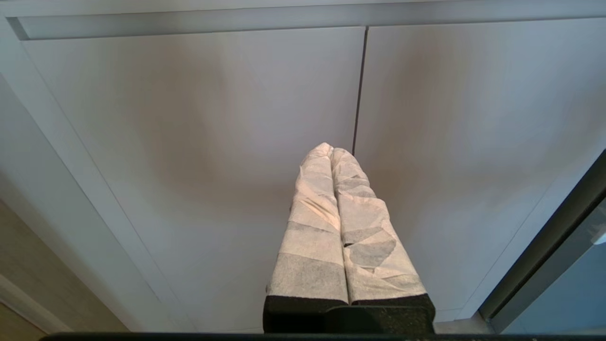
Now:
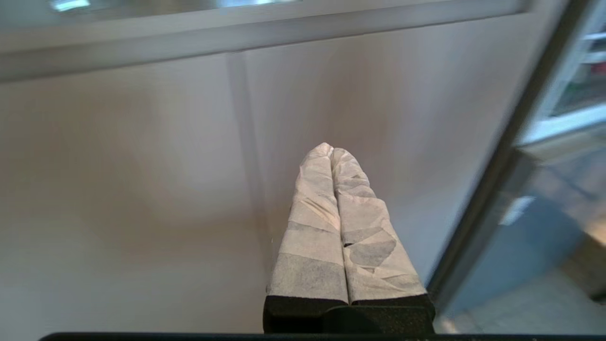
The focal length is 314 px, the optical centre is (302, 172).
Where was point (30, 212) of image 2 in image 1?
[182, 142]
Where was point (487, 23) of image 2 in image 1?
out of view
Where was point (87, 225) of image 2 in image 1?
[216, 162]
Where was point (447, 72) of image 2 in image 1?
[563, 69]
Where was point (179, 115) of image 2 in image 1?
[311, 78]
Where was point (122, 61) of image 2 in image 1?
[282, 26]
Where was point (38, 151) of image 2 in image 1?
[203, 93]
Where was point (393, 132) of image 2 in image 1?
[492, 124]
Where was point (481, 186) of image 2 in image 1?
[574, 199]
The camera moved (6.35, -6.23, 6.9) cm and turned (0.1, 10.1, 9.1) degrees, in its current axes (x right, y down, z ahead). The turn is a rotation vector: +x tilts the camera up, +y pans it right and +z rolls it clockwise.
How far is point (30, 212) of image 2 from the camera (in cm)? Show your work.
In image 1: (182, 142)
Lens distortion: small
With the camera's turn undone = (182, 142) rotated by (-0.1, -10.1, -9.1) degrees = (110, 166)
Shift in x = 110 − 30 = 80 px
Pixels from centre = 110 − 302 = -192 px
Depth = (focal length × move right − pixels from centre × move ahead) ÷ shift = (314 × 6.35 − (-192) × 6.9) ÷ 80 = (1993.9 − (-1324.8)) ÷ 80 = 3318.7 ÷ 80 = 41.5 cm
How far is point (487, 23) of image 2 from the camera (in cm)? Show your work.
In image 1: out of view, so can't triangulate
Depth by eye ≈ 46.9 cm
